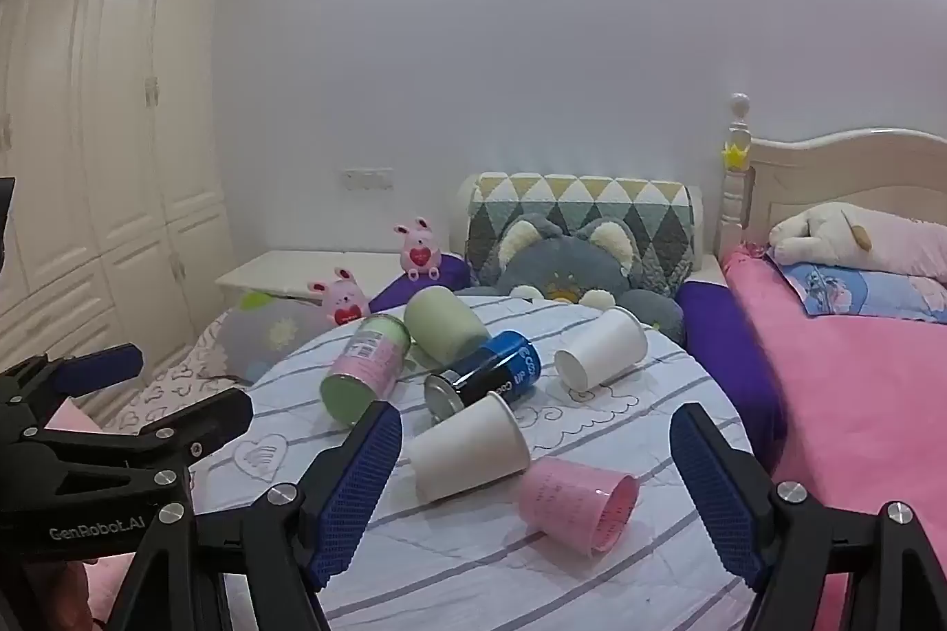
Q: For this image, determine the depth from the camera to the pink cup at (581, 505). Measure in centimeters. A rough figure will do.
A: 24 centimeters
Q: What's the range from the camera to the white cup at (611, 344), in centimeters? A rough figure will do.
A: 43 centimeters
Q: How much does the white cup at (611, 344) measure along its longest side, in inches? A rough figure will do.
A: 4 inches
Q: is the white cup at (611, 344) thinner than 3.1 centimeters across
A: no
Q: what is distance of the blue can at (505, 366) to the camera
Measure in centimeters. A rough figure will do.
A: 39 centimeters
